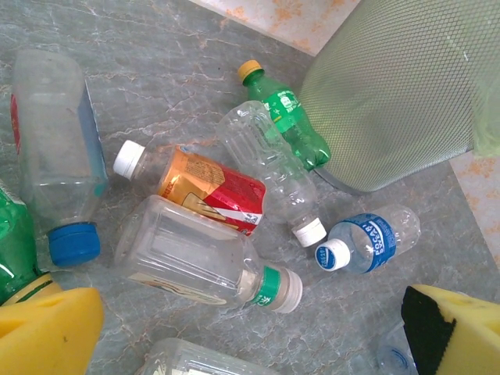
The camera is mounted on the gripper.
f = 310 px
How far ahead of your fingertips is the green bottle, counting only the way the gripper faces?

Around 0.291 metres to go.

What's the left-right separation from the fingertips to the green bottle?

My estimate is 0.040 metres right.

